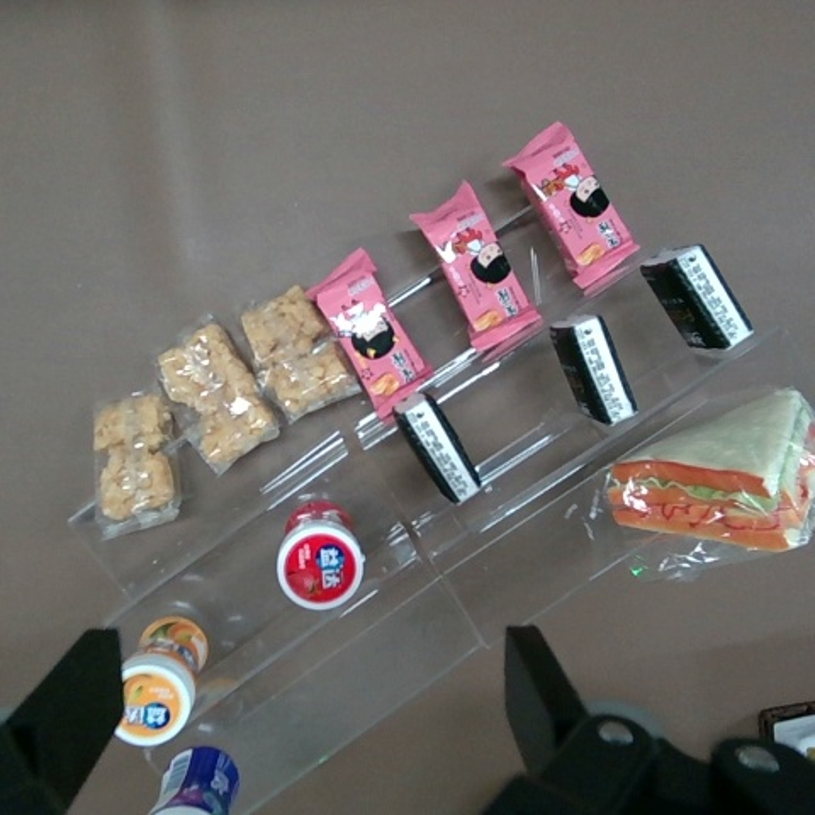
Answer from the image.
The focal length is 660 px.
finger-to-sandwich at [739, 479] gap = 29.1 cm
